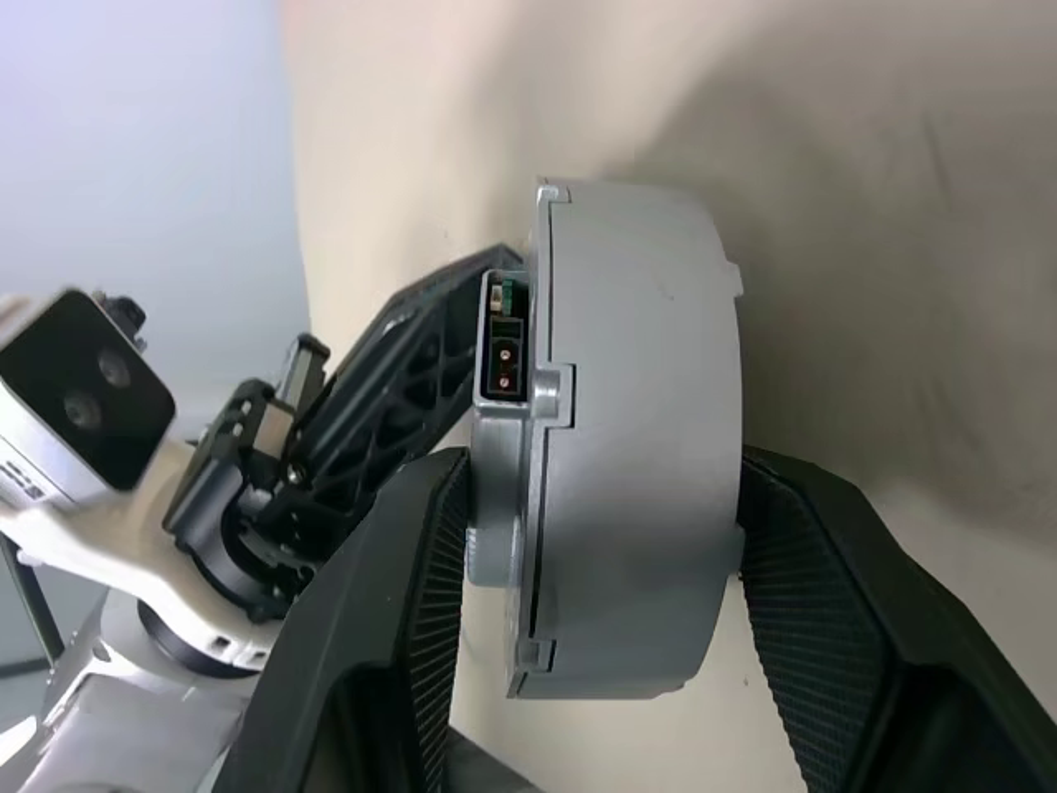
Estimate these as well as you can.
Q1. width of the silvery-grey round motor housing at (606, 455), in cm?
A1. Just about 3.6 cm.

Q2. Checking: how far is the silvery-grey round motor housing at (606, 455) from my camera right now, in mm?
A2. Its depth is about 79 mm.

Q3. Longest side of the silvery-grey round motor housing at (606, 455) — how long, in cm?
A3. I'd say 7.7 cm.

